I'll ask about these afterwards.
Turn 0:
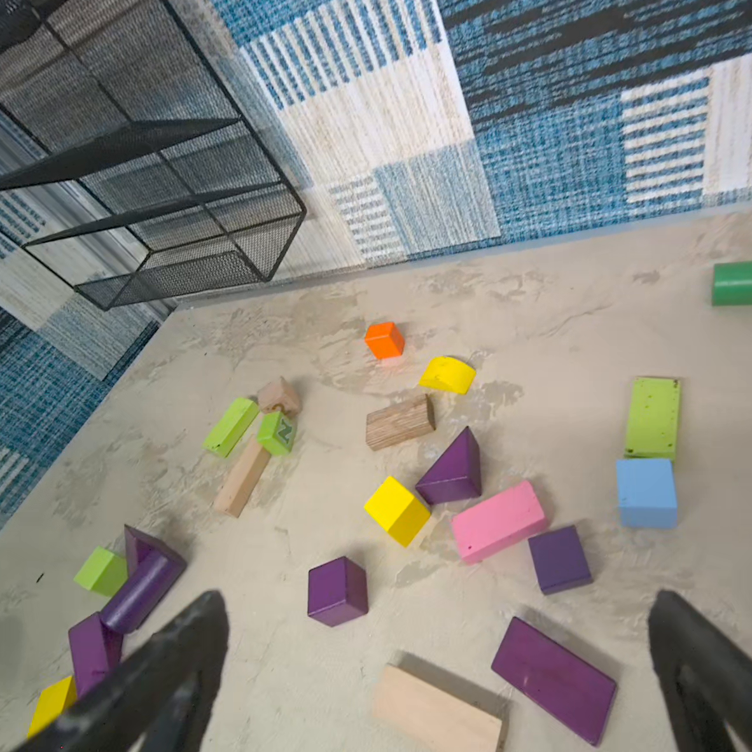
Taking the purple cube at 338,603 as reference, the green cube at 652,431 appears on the right side in the photo.
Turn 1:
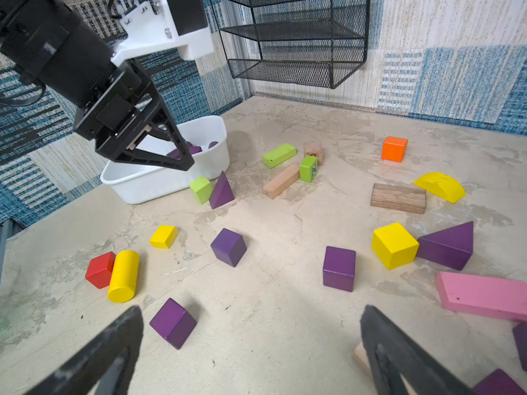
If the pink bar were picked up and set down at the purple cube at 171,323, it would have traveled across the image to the left.
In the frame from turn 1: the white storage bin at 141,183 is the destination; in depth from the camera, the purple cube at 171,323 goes farther
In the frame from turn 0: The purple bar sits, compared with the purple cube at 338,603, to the right in the photo.
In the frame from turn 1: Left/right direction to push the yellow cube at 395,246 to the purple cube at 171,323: left.
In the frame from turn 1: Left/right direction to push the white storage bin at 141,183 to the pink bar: right.
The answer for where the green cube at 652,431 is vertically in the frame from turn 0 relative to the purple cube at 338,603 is up.
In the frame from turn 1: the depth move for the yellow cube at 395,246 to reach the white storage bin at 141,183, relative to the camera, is farther
